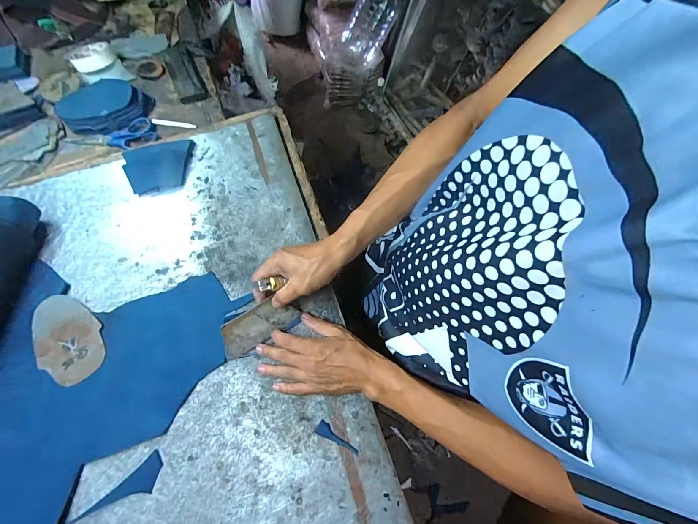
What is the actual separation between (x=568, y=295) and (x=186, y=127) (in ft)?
2.239

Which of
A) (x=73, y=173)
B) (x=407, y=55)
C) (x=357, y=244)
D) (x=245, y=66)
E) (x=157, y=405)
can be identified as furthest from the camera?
(x=407, y=55)

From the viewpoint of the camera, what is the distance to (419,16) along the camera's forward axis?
1.539 metres

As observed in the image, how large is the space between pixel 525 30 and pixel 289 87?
121.1 centimetres

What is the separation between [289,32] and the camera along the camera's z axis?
195.1cm

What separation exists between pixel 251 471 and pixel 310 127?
1692 mm

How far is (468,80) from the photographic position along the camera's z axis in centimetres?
155.7

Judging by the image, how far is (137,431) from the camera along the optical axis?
0.418 m

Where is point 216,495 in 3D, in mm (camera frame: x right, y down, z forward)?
(-168, 295, 399)

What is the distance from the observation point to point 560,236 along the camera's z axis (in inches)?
7.54

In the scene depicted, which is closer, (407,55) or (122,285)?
(122,285)

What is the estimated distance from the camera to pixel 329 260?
392 mm

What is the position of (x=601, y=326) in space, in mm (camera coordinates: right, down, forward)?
(148, 38, 184)

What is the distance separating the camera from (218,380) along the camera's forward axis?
447 mm

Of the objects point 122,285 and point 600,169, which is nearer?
point 600,169

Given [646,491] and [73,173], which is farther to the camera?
[73,173]

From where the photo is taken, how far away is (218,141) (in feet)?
1.884

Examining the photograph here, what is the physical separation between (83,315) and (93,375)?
91 mm

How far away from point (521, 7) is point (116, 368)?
5.456 feet

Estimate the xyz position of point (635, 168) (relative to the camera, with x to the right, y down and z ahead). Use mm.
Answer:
(148, -48, 162)

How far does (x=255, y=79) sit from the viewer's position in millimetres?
1025

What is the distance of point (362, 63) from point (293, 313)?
5.149 feet

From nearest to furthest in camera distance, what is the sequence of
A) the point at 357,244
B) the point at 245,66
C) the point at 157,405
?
the point at 357,244
the point at 157,405
the point at 245,66
